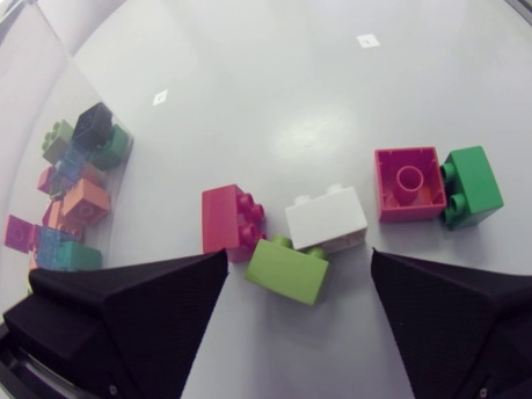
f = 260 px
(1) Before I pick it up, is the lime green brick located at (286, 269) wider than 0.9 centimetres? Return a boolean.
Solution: true
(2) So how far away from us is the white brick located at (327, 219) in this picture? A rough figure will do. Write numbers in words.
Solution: eleven centimetres
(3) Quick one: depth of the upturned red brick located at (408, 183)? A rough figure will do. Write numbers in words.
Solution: twelve centimetres
